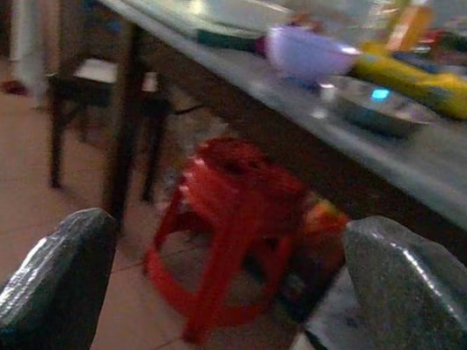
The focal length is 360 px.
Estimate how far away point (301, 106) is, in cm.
45.4
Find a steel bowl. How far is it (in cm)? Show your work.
Position in the image: (371, 112)
Opposite edges: (319, 84), (421, 127)
Span in the image = sqrt((421 - 319)**2 + (127 - 84)**2) = 111 px
Real span ~ 13.7 cm
Depth = focal length * real span / span in the image = 360 * 13.7 / 111 = 44.4 cm
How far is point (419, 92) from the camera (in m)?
0.649
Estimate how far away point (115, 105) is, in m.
0.914
